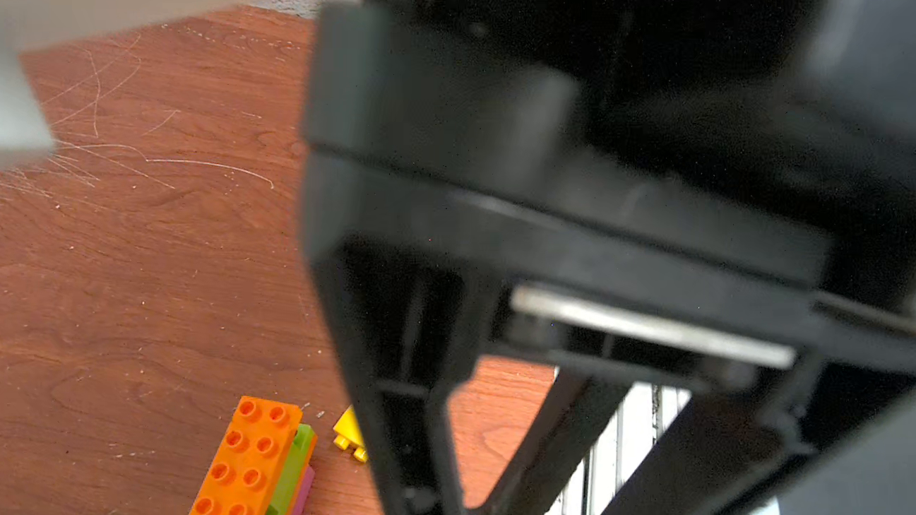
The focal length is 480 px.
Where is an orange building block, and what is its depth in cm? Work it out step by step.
Location: (234, 496)
Endpoints: (215, 454), (277, 479)
Size in the image = √((277 − 215)² + (479 − 454)²) = 67 px
Real size ≈ 3.4 cm
Distance = focal length × real size / size in the image = 480 × 3.4 / 67 = 24.4 cm
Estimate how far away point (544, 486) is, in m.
0.09
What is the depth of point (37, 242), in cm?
36.9
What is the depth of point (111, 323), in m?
0.34
